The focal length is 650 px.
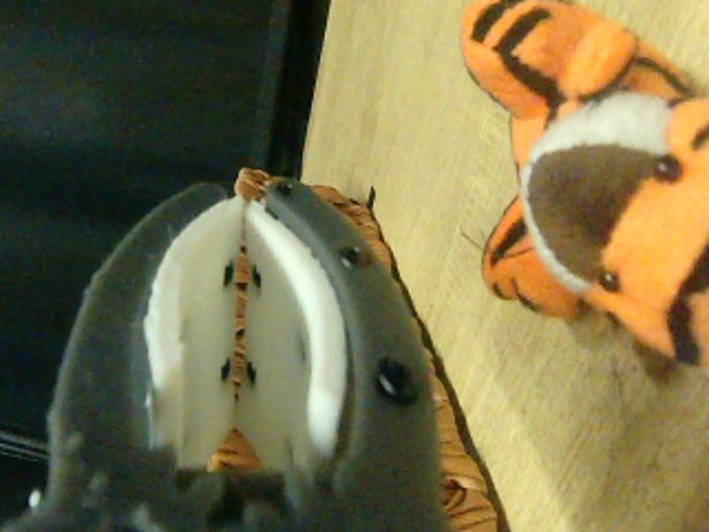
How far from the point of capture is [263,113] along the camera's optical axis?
0.482 metres

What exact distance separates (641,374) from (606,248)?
0.114 ft

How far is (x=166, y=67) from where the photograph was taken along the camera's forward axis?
0.458 meters

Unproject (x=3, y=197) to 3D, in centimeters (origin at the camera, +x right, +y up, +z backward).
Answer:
(-24.6, 4.3, -45.3)

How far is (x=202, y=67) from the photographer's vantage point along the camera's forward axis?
46.4cm

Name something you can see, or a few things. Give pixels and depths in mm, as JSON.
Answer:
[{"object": "tiger toy", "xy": [668, 224], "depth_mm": 87}]

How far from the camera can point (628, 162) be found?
0.091 meters

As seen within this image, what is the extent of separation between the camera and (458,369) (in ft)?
0.598

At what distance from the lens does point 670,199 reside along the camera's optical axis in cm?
8.7

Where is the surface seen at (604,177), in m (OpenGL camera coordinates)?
(0.030, 0.011, -0.093)

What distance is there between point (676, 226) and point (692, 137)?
0.010 meters

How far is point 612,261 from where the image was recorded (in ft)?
0.304

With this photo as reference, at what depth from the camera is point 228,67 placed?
46.9 cm
